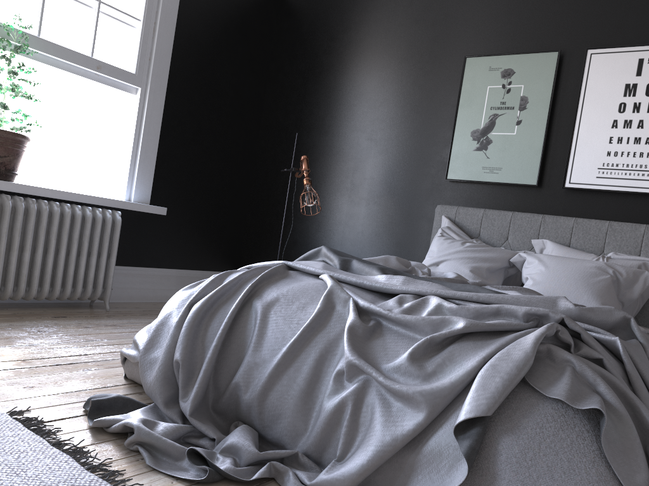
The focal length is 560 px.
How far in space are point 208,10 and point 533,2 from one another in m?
2.98

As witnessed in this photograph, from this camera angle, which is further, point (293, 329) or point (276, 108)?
point (276, 108)

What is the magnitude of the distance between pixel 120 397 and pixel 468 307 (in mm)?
1459

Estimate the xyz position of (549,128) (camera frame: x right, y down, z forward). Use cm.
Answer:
(178, -100, 443)

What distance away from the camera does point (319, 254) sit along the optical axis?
3.12 metres

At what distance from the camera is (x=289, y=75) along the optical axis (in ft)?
19.8

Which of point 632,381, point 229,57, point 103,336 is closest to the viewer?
point 632,381

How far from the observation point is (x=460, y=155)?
15.7 feet

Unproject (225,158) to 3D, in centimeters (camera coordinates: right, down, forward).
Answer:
(-104, -101, 590)

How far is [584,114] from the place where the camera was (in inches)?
167

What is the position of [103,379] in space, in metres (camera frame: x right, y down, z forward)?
(-1.10, 0.62, 2.79)

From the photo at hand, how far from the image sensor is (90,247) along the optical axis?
449 centimetres

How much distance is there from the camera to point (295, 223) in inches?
231

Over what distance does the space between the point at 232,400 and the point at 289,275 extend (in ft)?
2.25

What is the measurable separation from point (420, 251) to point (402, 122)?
1220mm

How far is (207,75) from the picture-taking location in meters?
5.56

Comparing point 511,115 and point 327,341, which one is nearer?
point 327,341

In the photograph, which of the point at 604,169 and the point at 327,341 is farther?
the point at 604,169

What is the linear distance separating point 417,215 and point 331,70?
183cm

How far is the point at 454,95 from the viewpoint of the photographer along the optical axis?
492 centimetres

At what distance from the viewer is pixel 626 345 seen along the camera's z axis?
194 cm

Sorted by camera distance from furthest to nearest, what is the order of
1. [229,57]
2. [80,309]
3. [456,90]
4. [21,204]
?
1. [229,57]
2. [456,90]
3. [80,309]
4. [21,204]

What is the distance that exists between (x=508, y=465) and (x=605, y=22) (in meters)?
3.88
